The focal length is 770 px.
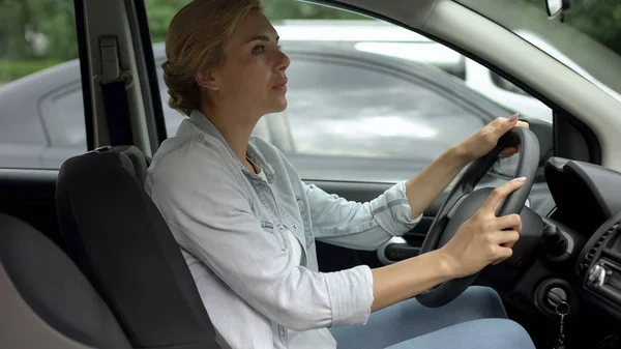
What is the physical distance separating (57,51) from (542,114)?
1.57 m

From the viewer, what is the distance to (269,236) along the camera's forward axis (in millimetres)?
1530

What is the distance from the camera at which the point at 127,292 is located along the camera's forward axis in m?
1.44

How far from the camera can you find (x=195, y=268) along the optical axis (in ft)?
5.09

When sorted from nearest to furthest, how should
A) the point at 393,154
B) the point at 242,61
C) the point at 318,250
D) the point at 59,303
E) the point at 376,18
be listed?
1. the point at 59,303
2. the point at 242,61
3. the point at 376,18
4. the point at 318,250
5. the point at 393,154

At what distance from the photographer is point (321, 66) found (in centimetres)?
323

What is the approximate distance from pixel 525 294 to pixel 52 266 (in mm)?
1071

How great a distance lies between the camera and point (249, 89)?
1.70 meters

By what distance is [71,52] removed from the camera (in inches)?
99.3

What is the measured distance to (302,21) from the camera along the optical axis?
9.00ft

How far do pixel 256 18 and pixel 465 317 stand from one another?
0.89 metres

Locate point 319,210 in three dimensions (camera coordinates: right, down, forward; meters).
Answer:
(0.02, 0.10, 2.06)

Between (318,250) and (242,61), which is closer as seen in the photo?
(242,61)

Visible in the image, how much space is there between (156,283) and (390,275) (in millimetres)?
452

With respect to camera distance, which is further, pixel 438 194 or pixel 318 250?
pixel 318 250

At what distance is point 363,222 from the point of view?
2059 mm

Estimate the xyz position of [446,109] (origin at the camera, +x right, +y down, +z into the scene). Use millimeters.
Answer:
(546, -261, 3090)

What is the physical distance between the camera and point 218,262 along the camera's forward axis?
4.83ft

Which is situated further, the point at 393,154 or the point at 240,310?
the point at 393,154

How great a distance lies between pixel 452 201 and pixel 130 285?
0.81 meters

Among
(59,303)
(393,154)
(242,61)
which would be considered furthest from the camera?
(393,154)

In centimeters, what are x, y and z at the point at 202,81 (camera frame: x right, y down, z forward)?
(-24, -21, 171)

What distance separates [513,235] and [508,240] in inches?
0.6
